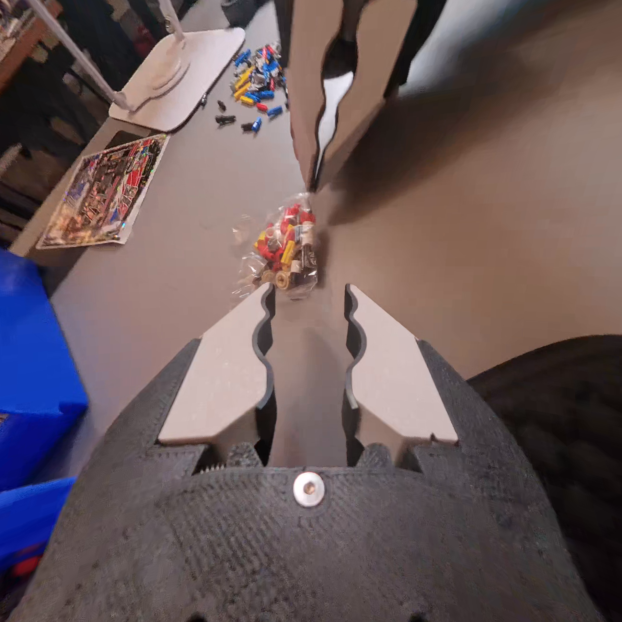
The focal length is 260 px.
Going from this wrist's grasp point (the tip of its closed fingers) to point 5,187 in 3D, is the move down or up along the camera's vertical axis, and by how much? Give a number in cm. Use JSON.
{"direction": "up", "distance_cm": 62.2}

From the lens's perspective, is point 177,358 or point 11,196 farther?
point 11,196

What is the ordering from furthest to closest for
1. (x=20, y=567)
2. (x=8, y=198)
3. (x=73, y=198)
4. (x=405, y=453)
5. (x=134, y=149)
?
1. (x=8, y=198)
2. (x=73, y=198)
3. (x=134, y=149)
4. (x=20, y=567)
5. (x=405, y=453)

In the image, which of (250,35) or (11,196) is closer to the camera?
(250,35)

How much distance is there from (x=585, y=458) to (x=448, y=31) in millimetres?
303

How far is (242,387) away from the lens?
76mm

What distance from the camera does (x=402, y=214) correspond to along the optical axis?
17.7cm

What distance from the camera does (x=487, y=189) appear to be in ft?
0.525

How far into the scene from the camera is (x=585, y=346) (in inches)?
4.33

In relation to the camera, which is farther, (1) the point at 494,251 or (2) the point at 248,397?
(1) the point at 494,251

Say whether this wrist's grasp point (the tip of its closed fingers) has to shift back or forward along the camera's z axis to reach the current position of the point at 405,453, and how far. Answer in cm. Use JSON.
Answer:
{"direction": "back", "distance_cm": 8.9}

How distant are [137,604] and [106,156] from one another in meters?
0.508

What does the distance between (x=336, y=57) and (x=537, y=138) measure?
5.29 inches

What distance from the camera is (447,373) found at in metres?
0.081

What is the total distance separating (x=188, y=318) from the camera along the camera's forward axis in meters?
0.221

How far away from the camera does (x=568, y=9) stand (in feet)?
0.580

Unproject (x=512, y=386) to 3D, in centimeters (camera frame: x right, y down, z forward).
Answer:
(8.7, 3.3, 11.3)

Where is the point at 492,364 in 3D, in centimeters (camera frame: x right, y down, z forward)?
(9.2, 2.7, 13.2)

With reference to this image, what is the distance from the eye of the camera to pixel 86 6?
107.6 cm

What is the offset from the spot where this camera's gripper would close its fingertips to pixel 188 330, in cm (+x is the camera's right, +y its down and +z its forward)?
(-10.2, 3.0, 6.4)

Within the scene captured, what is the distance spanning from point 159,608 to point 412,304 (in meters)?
0.152

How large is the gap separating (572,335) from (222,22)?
55.3 centimetres

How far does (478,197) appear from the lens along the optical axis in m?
0.161

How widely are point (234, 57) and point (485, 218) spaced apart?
37.4cm

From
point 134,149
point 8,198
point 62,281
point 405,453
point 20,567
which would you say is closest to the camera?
point 405,453

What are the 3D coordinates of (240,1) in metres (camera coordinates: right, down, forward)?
(-0.088, -0.388, 0.327)

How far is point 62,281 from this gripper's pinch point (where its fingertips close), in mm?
343
